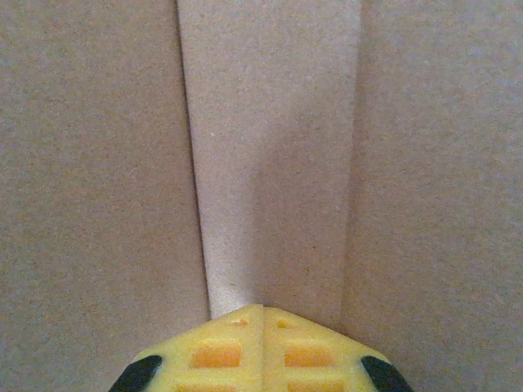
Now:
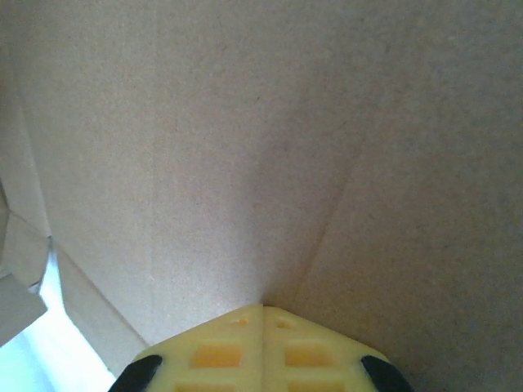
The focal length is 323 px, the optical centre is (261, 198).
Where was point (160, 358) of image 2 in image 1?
on the gripper
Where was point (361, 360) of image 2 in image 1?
on the gripper
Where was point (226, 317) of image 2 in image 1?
on the gripper
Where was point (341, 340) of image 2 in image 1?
on the gripper
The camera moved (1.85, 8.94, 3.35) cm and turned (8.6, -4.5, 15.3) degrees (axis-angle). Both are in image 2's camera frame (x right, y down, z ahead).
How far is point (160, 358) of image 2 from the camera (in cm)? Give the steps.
Same point in image 1: it moves with the camera, so can't triangulate
Depth ~ 6.3 cm
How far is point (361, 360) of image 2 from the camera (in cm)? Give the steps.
Same point in image 1: it moves with the camera, so can't triangulate
Depth ~ 6.2 cm
